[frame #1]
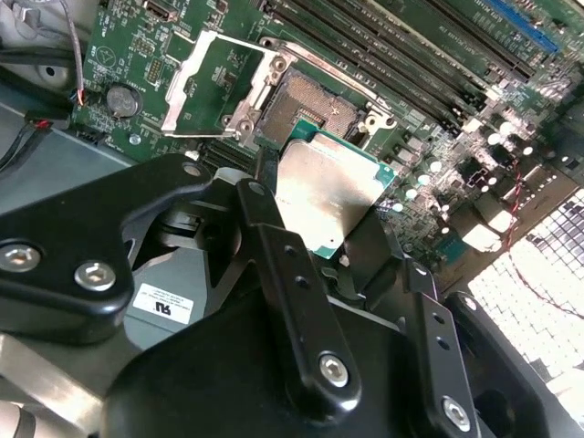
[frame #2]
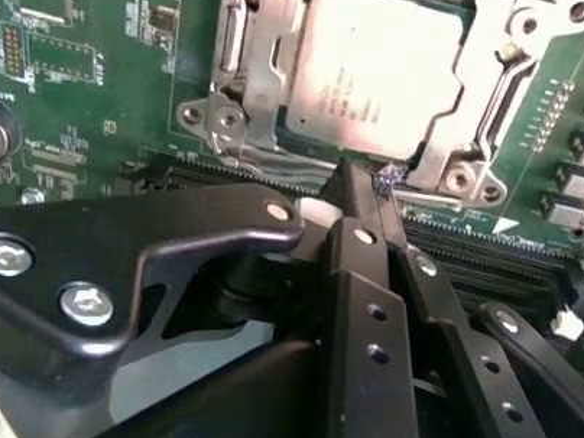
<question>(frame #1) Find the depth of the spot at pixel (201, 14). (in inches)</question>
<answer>Approx. 8.3 inches.</answer>
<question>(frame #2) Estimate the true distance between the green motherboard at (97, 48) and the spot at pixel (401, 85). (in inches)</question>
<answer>Approx. 3.4 inches.</answer>
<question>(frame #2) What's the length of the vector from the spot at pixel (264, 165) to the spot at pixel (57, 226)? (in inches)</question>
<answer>Approx. 4.0 inches.</answer>
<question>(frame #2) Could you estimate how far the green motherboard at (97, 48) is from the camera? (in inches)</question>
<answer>Approx. 6.6 inches.</answer>
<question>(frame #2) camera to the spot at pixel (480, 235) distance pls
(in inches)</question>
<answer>Approx. 7.2 inches.</answer>
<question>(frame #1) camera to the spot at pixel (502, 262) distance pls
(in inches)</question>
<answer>Approx. 10.0 inches.</answer>
